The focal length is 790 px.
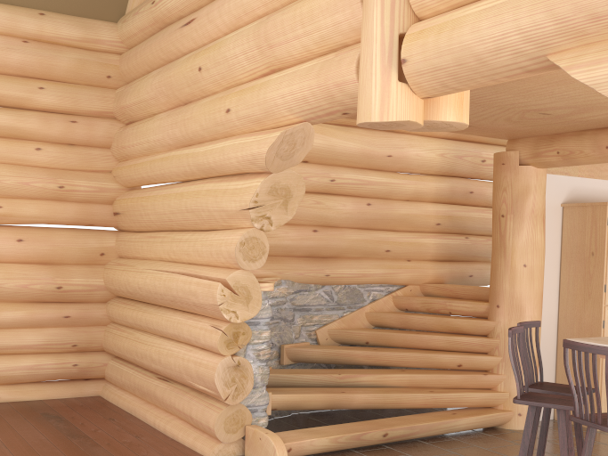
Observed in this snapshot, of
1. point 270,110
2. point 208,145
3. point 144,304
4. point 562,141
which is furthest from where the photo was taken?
point 144,304

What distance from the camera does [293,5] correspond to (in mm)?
5825

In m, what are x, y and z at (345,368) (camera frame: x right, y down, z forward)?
(0.48, 1.59, 8.92)

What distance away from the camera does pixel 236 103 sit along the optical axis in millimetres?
6511

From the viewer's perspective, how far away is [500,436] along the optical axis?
7.87 m

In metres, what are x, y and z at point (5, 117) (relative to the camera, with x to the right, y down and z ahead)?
(-3.24, -1.20, 8.57)

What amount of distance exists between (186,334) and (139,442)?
107 cm

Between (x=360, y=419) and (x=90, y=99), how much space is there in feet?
15.5

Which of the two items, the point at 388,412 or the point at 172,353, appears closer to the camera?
the point at 172,353

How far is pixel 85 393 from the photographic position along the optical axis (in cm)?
911

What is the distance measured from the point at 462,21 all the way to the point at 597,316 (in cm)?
510

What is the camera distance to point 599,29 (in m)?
3.60

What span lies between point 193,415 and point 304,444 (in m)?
1.09

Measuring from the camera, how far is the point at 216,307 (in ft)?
21.8

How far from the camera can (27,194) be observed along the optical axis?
880 cm

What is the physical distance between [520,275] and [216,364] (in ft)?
11.5

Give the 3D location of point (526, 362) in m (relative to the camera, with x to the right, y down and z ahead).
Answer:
(1.66, 1.01, 5.91)

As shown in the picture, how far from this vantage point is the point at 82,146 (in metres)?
9.14

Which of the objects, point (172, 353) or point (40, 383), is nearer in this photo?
point (172, 353)

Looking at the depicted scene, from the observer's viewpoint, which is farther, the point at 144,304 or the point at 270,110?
the point at 144,304

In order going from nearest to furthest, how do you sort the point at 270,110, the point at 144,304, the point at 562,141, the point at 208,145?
1. the point at 270,110
2. the point at 208,145
3. the point at 562,141
4. the point at 144,304

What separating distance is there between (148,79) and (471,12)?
4.81m

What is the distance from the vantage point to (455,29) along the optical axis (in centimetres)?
432
